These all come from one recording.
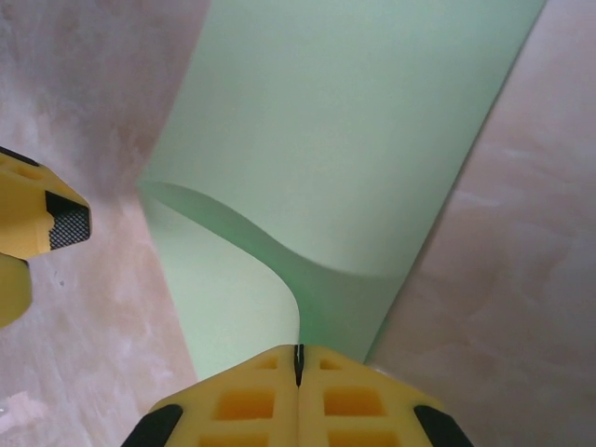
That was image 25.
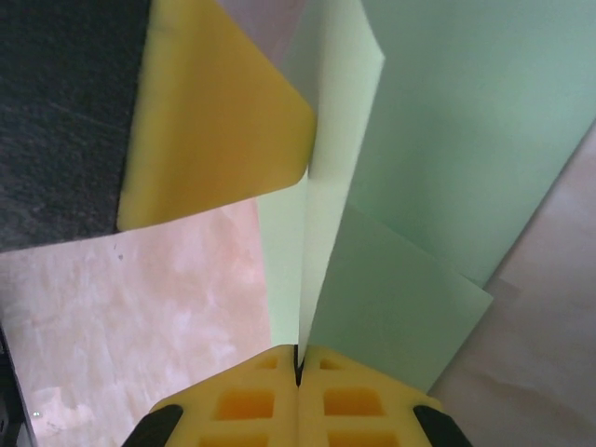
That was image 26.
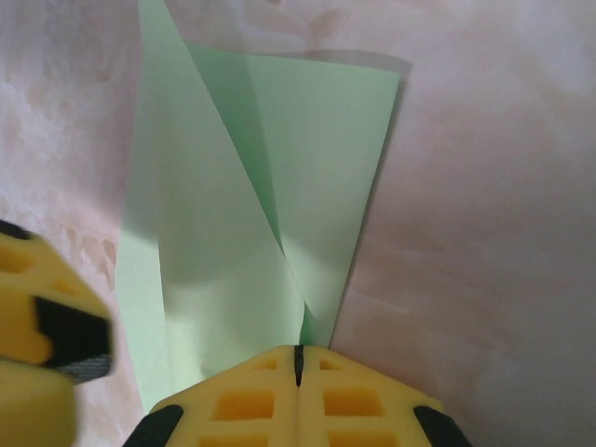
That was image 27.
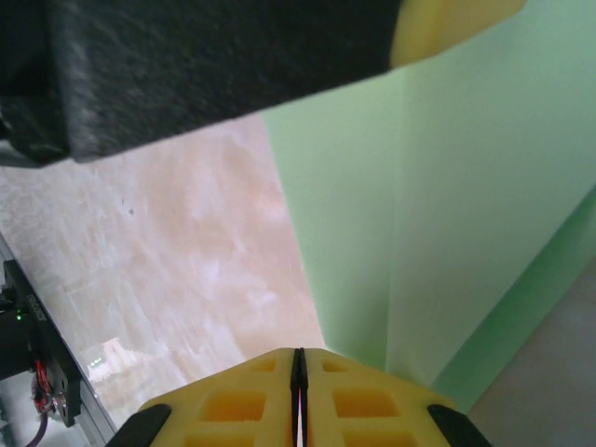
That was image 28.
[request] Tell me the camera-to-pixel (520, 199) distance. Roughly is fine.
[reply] Maybe 7 cm.
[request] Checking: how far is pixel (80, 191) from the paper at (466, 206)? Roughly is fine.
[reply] Roughly 23 cm in a straight line.
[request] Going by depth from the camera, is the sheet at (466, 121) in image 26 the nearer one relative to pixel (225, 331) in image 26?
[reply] Yes.
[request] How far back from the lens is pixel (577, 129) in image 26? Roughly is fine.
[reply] It's about 8 cm away.
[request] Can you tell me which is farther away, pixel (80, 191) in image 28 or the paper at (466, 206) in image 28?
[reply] That's pixel (80, 191) in image 28.
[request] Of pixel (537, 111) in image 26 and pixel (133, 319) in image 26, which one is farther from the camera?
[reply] Pixel (133, 319) in image 26, I'd say.
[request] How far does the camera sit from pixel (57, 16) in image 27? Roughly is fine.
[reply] It's 16 cm away.
